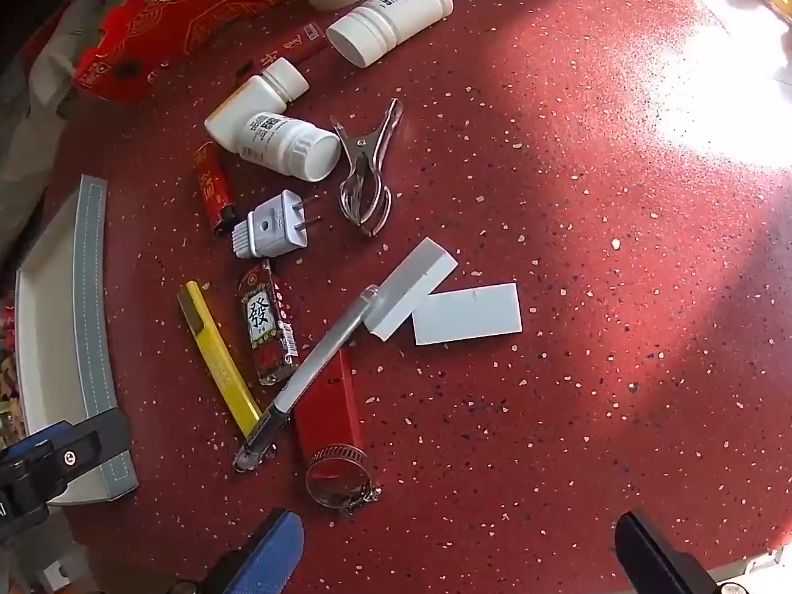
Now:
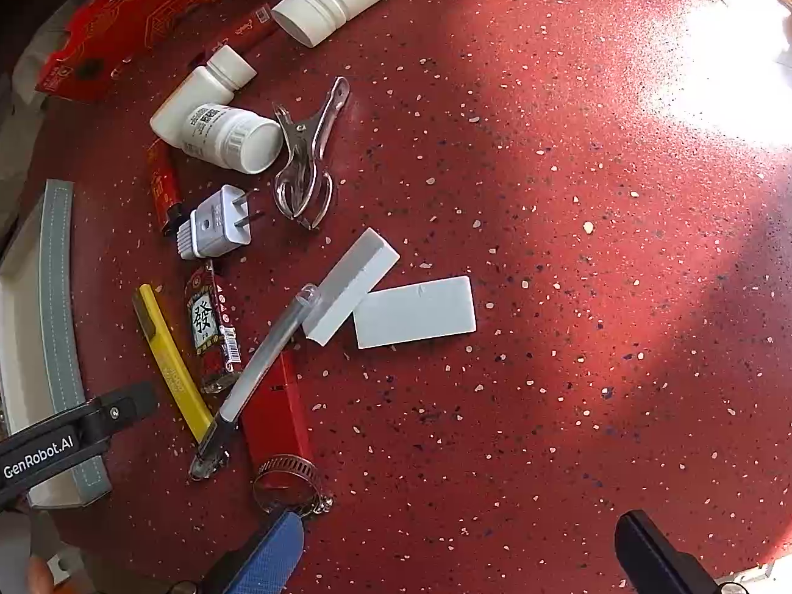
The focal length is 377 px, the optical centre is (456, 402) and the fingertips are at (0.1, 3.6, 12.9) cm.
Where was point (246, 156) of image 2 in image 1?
[309, 164]
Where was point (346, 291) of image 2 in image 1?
[409, 292]
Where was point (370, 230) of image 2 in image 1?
[428, 240]
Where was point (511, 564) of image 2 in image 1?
[547, 548]
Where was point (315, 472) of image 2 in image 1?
[367, 462]
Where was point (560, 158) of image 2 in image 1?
[591, 183]
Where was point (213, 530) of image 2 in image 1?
[252, 523]
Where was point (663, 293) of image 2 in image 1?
[679, 301]
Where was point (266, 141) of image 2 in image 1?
[327, 152]
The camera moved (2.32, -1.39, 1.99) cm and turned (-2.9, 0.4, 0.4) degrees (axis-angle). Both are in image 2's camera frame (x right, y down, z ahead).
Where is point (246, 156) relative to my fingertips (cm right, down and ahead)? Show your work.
In image 1: (309, 164)
Lens distortion: too large to triangulate
Depth by eye ≈ 14.0 cm
Right of the camera ≈ -10.8 cm
Down from the camera ≈ -12.6 cm
From the fingertips = (right, down, depth) − fingertips = (-10.8, -12.6, 14.0) − (0.1, 3.6, 12.9) = (-10.9, -16.2, 1.1) cm
Between the fingers? no
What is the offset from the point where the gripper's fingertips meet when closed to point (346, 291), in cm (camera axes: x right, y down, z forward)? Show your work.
In image 1: (409, 292)
Lens distortion: too large to triangulate
Depth by eye ≈ 16.3 cm
Right of the camera ≈ -5.1 cm
Down from the camera ≈ -5.1 cm
From the fingertips = (right, down, depth) − fingertips = (-5.1, -5.1, 16.3) − (0.1, 3.6, 12.9) = (-5.2, -8.7, 3.4) cm
Between the fingers? no
